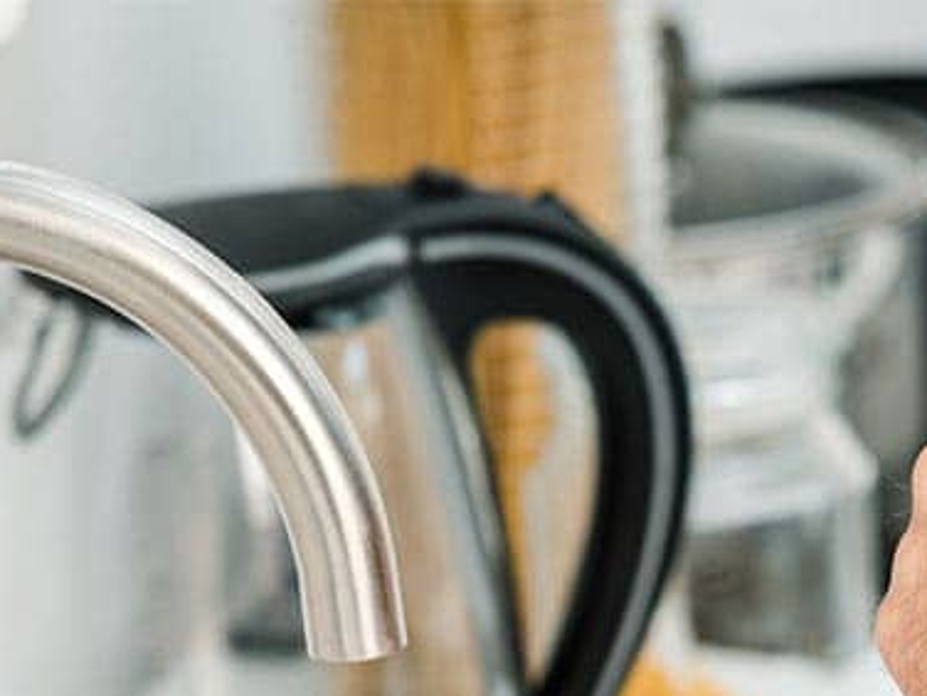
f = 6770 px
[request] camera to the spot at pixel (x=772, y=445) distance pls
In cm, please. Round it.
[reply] 220
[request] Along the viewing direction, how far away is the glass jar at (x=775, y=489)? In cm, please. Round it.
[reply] 221
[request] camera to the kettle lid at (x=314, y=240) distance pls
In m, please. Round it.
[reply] 1.87
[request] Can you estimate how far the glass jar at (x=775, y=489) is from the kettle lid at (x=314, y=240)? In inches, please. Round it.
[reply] 14
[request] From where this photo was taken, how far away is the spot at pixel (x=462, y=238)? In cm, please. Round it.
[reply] 190
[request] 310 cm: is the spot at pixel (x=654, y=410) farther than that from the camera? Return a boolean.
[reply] false
